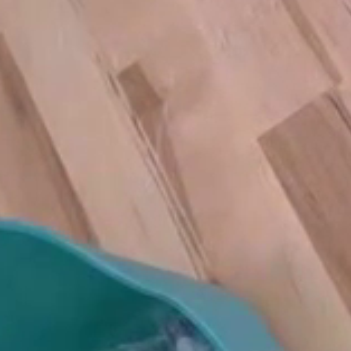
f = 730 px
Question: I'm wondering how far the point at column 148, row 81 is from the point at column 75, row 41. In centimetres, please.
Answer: 4.6 centimetres

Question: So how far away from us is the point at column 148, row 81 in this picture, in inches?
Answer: 13.3 inches

